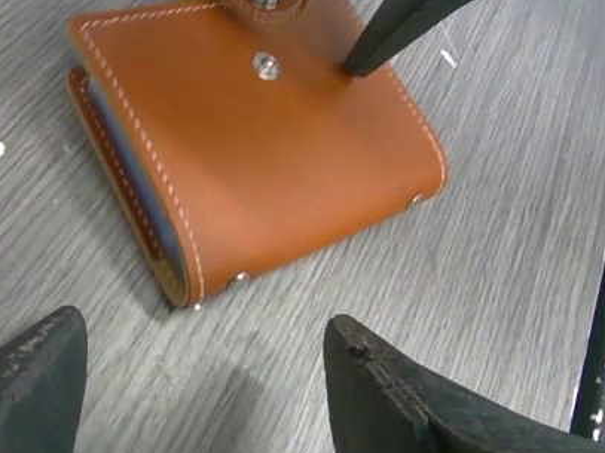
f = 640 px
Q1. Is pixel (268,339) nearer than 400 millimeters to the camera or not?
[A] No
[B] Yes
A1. B

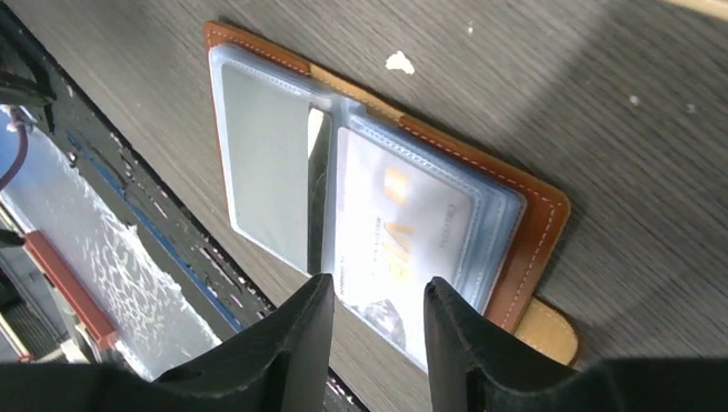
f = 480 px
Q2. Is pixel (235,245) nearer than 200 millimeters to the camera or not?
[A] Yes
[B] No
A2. B

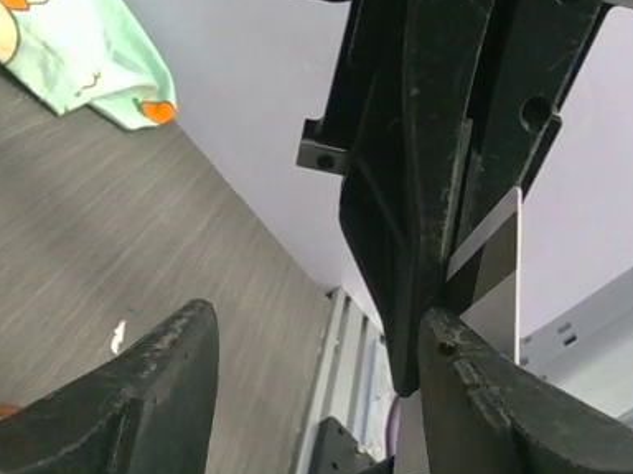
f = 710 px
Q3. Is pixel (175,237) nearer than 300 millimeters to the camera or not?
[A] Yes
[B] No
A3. B

